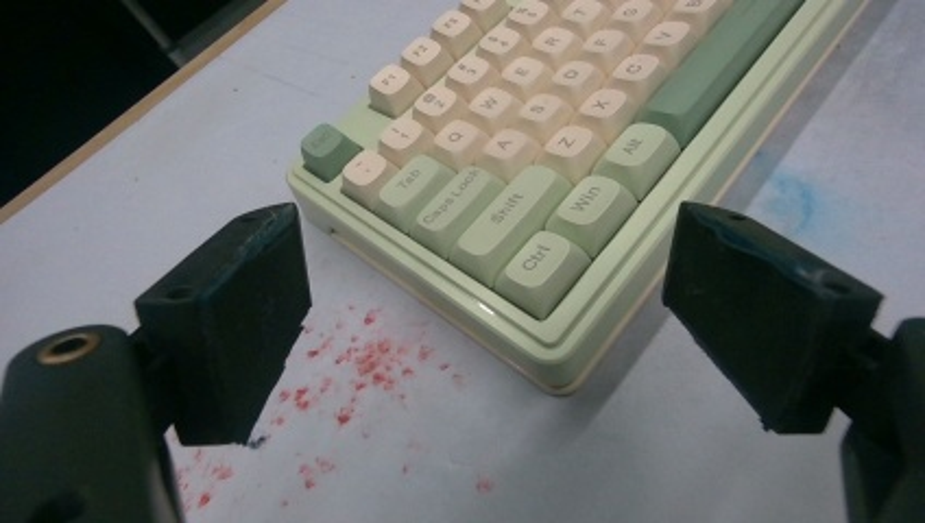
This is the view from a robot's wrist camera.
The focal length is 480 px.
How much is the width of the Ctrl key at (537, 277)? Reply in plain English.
Width-wise, the Ctrl key at (537, 277) comes in at 2.2 centimetres.

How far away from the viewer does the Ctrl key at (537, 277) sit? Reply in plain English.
The Ctrl key at (537, 277) appears at a camera distance of 12.6 centimetres.

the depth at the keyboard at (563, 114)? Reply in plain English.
From where the picture was taken, the keyboard at (563, 114) is about 15.9 centimetres away.

